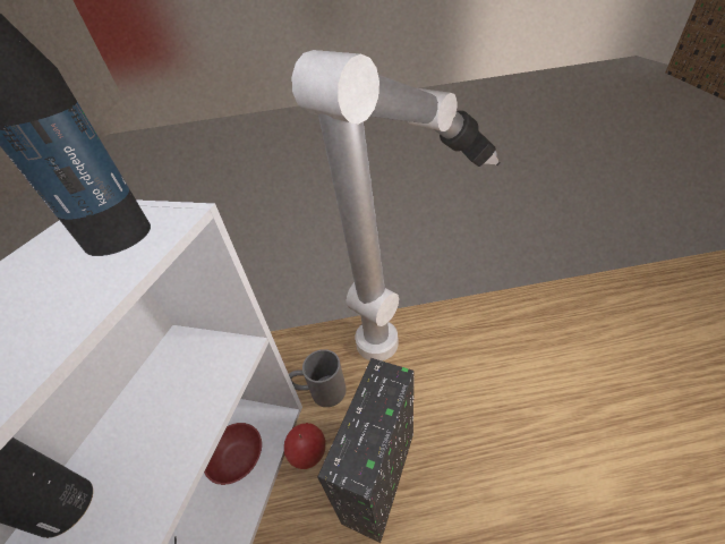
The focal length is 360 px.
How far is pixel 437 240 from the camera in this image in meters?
2.196

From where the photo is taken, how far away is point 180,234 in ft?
1.097

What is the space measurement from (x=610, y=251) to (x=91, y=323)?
92.35 inches

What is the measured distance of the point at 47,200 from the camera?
0.929 feet

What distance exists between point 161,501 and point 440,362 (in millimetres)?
501

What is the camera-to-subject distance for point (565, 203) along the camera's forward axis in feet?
7.746

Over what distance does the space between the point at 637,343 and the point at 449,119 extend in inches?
22.46

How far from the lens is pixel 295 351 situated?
759 mm

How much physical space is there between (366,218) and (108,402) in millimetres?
408

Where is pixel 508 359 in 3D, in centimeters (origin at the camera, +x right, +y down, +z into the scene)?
(28.6, 17.2, 69.7)

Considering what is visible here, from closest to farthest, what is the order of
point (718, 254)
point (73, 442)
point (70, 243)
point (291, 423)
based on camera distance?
point (70, 243) < point (73, 442) < point (291, 423) < point (718, 254)

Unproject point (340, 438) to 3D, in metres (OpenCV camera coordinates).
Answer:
(-0.026, 0.195, 0.417)

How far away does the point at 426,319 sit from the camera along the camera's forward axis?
0.792 meters

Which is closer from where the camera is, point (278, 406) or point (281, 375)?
point (281, 375)

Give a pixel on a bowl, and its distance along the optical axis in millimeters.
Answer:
(235,455), 597 millimeters

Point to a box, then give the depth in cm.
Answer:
(370,449), 40.4 cm

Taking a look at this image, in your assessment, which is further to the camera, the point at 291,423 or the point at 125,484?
the point at 291,423

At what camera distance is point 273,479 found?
1.865 ft

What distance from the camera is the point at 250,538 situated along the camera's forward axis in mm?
512

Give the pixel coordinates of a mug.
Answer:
(321, 371)
